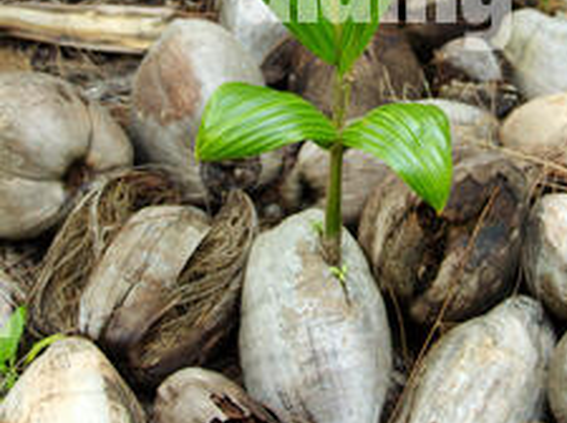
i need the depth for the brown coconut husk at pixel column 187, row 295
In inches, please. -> 56.8 inches, roughly.
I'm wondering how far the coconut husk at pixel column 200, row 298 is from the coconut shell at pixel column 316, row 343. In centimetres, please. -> approx 12.6 centimetres
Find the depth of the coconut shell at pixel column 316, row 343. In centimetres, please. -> Somewhere near 138.2 centimetres.
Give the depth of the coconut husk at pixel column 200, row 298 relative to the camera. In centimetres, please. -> 144.6 centimetres or so.
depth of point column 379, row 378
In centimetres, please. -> Estimated at 139.9 centimetres.
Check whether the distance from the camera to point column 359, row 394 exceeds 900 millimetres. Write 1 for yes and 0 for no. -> 1
